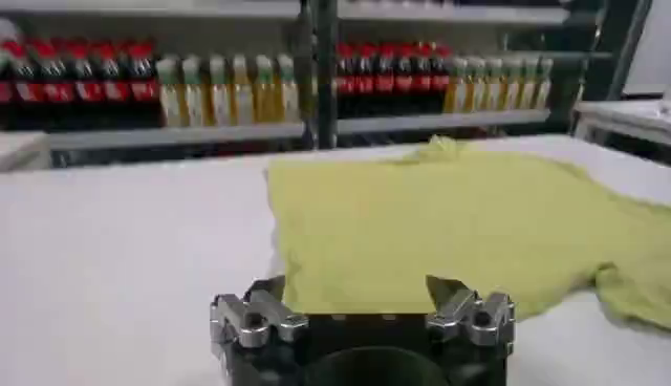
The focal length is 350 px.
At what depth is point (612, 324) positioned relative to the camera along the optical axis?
0.284m

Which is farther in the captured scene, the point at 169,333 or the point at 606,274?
the point at 606,274

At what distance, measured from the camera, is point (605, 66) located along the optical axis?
2174mm

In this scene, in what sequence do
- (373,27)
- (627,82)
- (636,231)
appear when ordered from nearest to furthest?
(636,231) < (373,27) < (627,82)

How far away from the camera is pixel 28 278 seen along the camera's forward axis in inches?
12.66

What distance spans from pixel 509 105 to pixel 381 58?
0.560 m

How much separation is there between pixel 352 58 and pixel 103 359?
1089 mm

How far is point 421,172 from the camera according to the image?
585mm

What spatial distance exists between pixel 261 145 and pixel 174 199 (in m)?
0.857

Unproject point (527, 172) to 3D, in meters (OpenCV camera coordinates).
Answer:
(0.333, -0.043, 0.599)

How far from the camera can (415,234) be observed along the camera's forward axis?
0.406 meters

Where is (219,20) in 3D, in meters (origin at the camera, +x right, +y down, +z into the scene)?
(-0.425, -0.643, 1.250)

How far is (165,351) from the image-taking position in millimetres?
251

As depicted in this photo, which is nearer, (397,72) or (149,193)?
(149,193)

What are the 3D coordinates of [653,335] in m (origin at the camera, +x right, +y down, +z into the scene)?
(0.253, 0.110, 0.275)

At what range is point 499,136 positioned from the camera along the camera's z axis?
1.543 meters

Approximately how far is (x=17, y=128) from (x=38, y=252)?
0.876 m

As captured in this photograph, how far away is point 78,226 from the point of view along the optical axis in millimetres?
410

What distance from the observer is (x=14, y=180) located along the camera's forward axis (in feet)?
1.723

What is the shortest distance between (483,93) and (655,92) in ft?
6.191

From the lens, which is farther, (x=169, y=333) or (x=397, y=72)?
(x=397, y=72)

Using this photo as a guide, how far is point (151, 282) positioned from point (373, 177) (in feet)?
1.150

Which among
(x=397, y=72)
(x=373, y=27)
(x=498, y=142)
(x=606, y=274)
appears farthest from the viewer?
(x=373, y=27)
